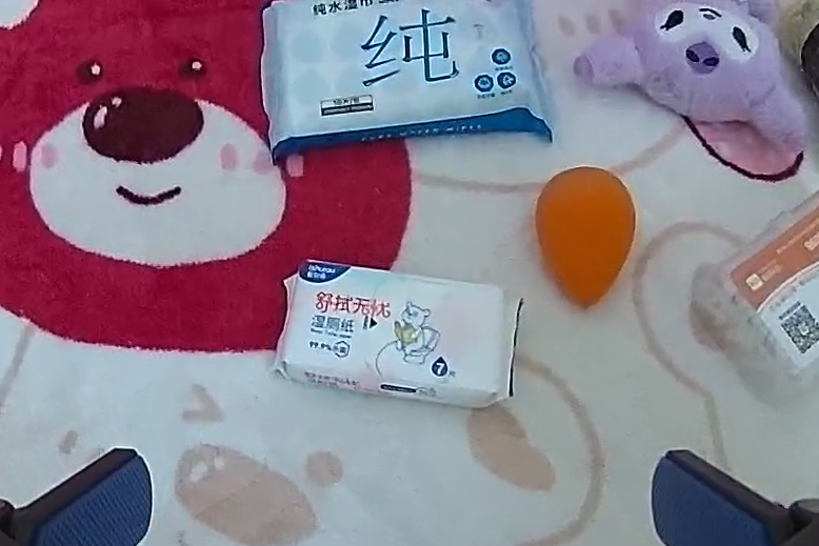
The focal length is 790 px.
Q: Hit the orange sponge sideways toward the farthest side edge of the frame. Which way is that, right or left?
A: left
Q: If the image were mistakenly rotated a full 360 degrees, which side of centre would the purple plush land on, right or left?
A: right
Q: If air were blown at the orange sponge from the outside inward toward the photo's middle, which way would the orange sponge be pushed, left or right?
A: left
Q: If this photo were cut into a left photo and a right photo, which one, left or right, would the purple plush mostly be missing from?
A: left
